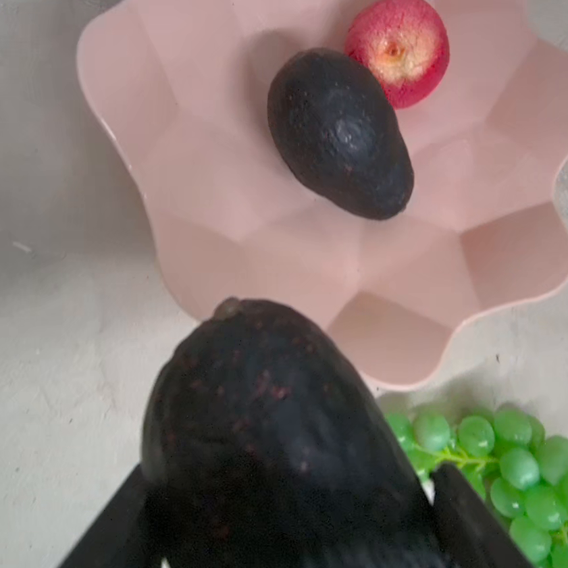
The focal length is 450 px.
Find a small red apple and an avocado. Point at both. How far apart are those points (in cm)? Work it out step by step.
Small red apple: at (396, 41), depth ≈ 23.5 cm
Avocado: at (332, 123), depth ≈ 20.9 cm
Difference in the image plane ≈ 5.8 cm
Depth difference = 23.5 − 20.9 = 2.6 cm
Distance = √(difference in the image plane² + depth difference²) = √(5.8² + 2.6²) = 6.4 cm
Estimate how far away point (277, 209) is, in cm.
24.2
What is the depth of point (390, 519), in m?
0.069
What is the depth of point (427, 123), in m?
0.277
